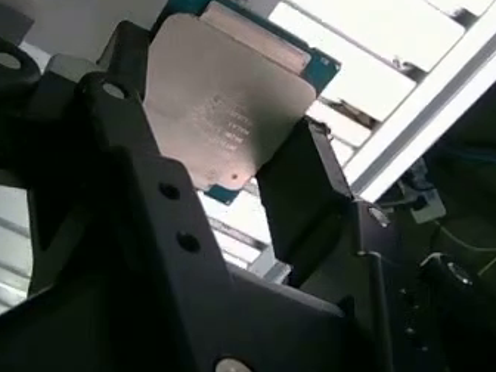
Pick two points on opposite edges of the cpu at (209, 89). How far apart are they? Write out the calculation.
Real span: about 4.1 cm
Edges: (148, 53), (286, 136)
Span in the image = sqrt((286 - 148)^2 + (136 - 53)^2) = 161 px
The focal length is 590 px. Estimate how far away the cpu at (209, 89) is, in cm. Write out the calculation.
Distance = focal length * real span / span in the image = 590 * 4.1 / 161 = 15.0 cm
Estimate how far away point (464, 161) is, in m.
1.294
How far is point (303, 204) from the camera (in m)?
0.133
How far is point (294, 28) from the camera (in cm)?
32.4
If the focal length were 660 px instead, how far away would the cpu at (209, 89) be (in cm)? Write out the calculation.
Distance = focal length * real span / span in the image = 660 * 4.1 / 161 = 16.8 cm
